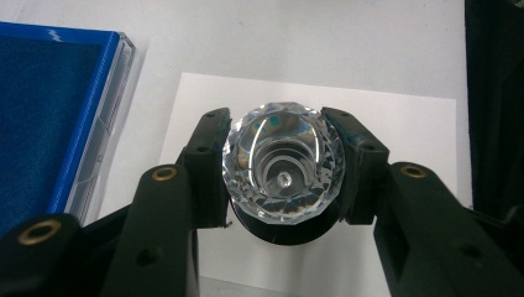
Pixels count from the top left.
[request] How wide is the faceted crystal knob where the fingers would close on it? Reply in plain English.
[reply] The faceted crystal knob: about 1.6 in.
[request] How far does the camera sit from the faceted crystal knob? Reply in plain English.
[reply] Around 3.5 in.
